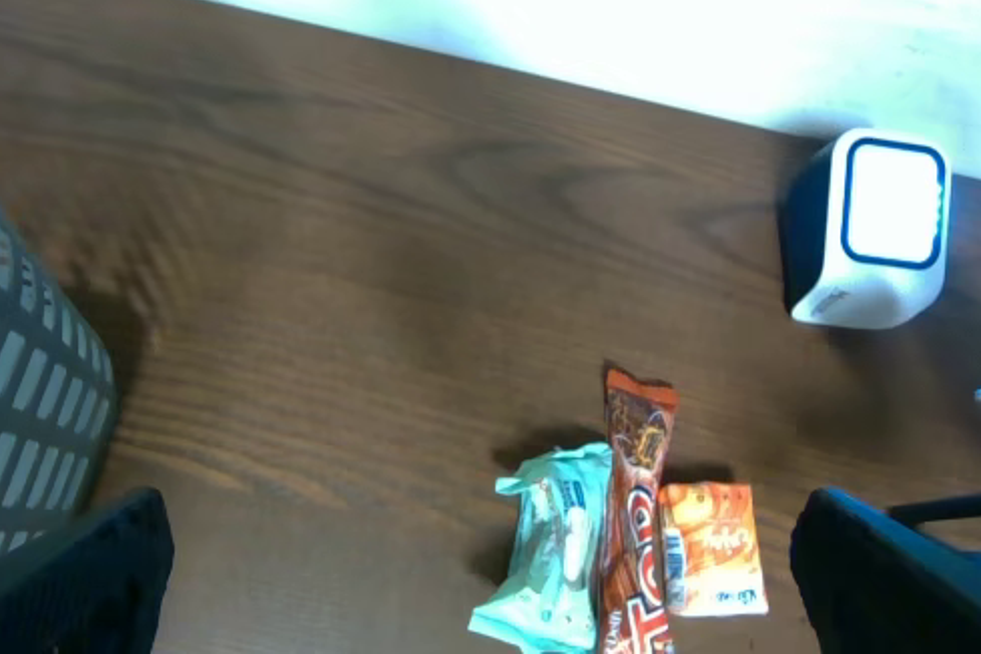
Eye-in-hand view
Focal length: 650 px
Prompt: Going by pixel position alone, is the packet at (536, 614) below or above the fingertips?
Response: The packet at (536, 614) appears below the fingertips in the shot.

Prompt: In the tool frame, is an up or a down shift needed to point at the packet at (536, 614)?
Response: The gripper should go down.

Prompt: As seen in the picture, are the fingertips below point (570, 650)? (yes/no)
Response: No.

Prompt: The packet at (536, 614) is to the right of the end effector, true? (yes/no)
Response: yes

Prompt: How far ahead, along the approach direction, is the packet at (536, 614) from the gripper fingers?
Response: 16.6 cm along the approach axis.

